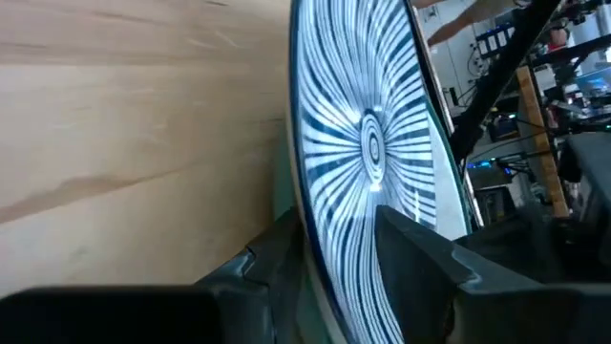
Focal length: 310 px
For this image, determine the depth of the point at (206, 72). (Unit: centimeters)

around 15.0 cm

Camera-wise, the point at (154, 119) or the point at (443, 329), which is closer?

the point at (443, 329)

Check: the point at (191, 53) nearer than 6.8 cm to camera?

nope

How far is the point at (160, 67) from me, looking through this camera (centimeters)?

around 13.2 cm

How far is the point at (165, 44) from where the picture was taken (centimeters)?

around 13.6 cm

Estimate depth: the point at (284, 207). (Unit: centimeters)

around 17.0 cm

